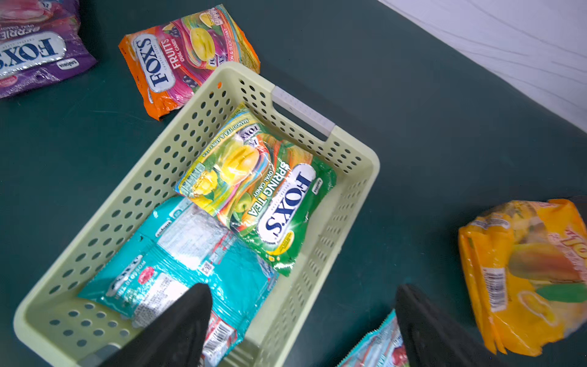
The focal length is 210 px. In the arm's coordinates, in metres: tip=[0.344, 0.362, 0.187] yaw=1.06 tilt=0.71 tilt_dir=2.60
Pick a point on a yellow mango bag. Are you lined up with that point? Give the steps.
Yellow mango bag: at (522, 246)
Going straight down, the gripper lands at: (297, 262)
Offset right in the picture ≈ 0.259 m
Offset up in the picture ≈ 0.017 m
Picture right, in the arm's axes = (cos(yaw), sin(yaw)) = (cos(1.06), sin(1.06)) = (0.489, 0.872)
Picture up, in the arm's axes = (-sin(yaw), cos(yaw)) = (-0.872, 0.489)
Move = offset right × picture right + offset up × picture up = 0.259 × (0.489, 0.872) + 0.017 × (-0.872, 0.489) = (0.112, 0.234) m
Goal = tip + move = (0.344, 0.362) + (0.112, 0.234) = (0.456, 0.596) m
Distance to move = √(0.112² + 0.234²) = 0.259 m
Lined up (within 0.02 m)? 0.259 ≥ 0.02, so no
